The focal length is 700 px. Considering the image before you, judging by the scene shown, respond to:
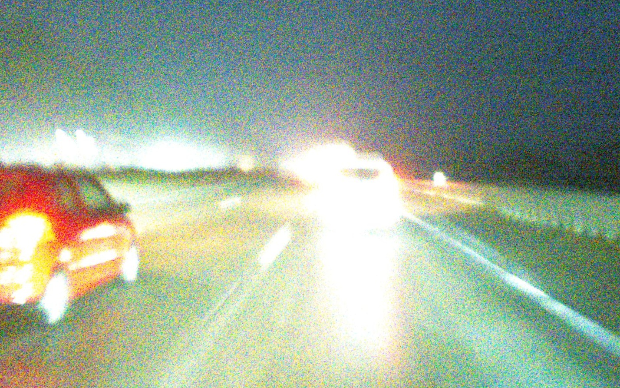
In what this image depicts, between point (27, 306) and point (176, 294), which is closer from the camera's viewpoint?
point (27, 306)

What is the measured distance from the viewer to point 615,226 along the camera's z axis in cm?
1515

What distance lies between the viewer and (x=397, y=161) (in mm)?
16001

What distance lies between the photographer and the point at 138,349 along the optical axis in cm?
618

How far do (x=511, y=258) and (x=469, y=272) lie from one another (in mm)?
2187

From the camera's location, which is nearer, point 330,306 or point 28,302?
point 28,302

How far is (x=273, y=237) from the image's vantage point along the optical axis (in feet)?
52.8

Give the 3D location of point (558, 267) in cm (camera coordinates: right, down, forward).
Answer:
(415, 118, 1160)

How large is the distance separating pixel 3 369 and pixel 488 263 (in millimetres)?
8550

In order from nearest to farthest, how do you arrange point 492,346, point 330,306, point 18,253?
point 18,253, point 492,346, point 330,306

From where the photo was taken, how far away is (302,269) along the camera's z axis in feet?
36.4

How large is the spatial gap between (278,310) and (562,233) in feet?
37.3

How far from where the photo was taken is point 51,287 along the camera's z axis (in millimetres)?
6549

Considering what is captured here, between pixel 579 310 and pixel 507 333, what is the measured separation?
1437 millimetres

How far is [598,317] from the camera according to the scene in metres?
7.26

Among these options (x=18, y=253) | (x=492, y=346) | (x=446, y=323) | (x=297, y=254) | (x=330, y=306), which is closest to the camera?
(x=18, y=253)

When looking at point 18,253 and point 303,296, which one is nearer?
point 18,253

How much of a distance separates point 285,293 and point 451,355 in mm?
3358

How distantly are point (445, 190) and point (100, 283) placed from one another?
113 ft

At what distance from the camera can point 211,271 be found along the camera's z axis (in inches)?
416

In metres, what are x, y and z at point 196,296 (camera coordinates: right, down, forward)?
(-1.40, 1.20, 8.76)

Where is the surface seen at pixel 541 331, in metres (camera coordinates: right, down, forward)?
(2.27, 1.29, 6.84)

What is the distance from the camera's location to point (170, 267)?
1105 cm
